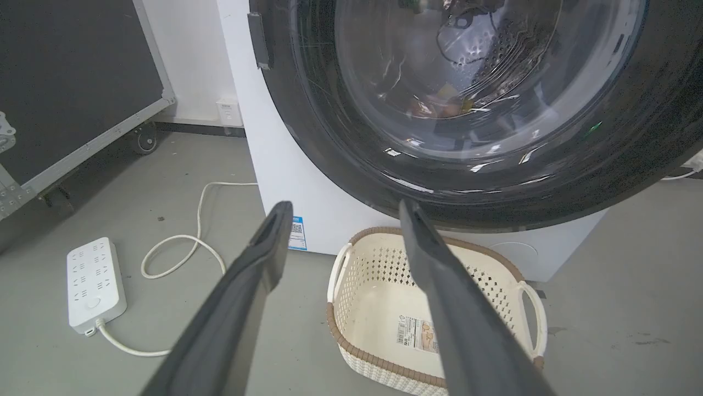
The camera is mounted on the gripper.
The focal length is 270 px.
The spot at (322, 339) lies at roughly 50.0cm from the camera.
The spot at (635, 95) is at a depth of 28.4cm.
Of the spot at (51, 166) and the spot at (522, 215), the camera is farther from the spot at (51, 166).
With the spot at (634, 154) set to zero depth, the spot at (89, 280) sits at 25.9cm.
Looking through the camera, the spot at (389, 98) is about 39.9cm away.
